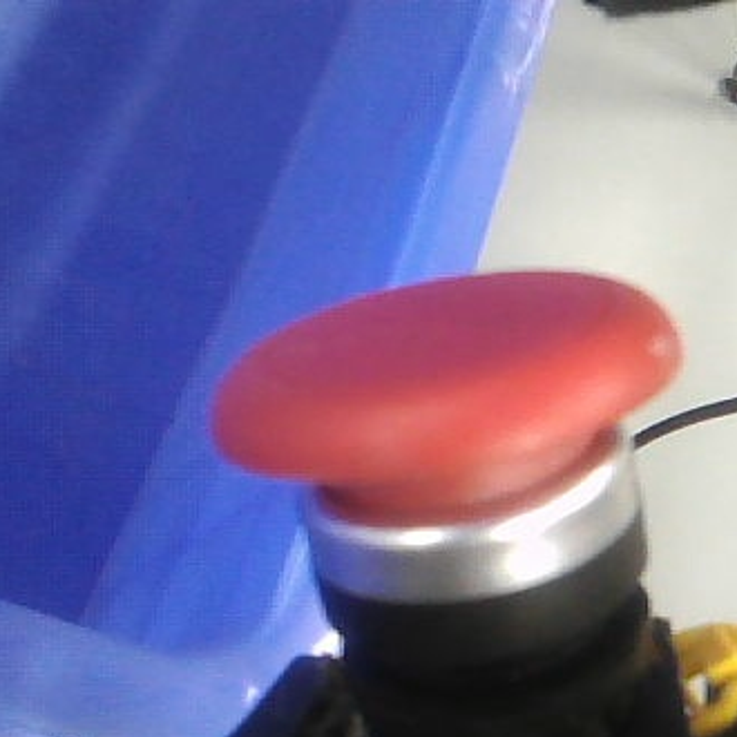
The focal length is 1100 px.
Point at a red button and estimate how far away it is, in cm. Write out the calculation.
Position in the image: (445, 400)
Edge pixels: (215, 435), (676, 364)
Span in the image = sqrt((676 - 215)^2 + (435 - 364)^2) = 466 px
Physical span ≈ 3.8 cm
Distance = focal length * physical span / span in the image = 1100 * 3.8 / 466 = 9.0 cm
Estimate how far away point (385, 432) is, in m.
0.08
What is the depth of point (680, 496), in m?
1.34
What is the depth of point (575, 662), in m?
0.10
